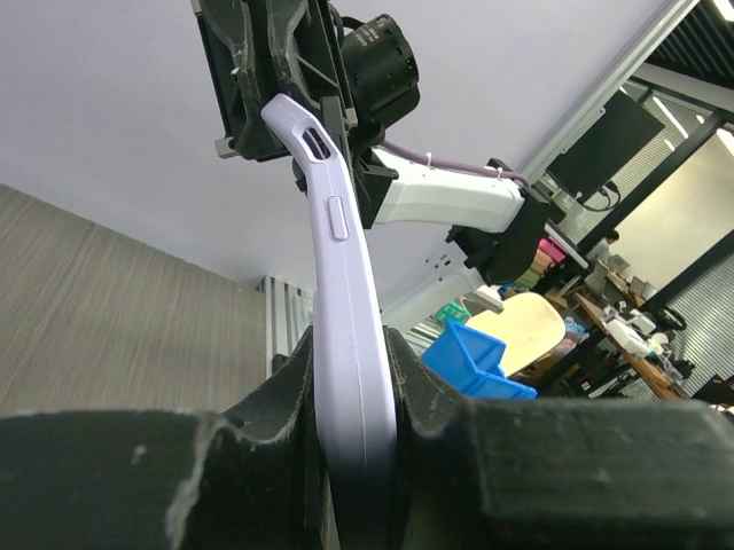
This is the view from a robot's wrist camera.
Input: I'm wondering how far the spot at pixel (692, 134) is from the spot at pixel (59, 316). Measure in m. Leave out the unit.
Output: 5.12
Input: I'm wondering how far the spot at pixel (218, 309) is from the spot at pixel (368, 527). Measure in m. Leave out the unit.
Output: 0.68
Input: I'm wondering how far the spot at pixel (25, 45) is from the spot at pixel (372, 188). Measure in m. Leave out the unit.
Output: 0.54
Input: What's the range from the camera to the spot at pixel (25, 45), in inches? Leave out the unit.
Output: 23
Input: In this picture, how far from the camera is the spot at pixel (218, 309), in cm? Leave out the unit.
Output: 72
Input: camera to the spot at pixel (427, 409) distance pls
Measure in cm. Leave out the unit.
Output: 8
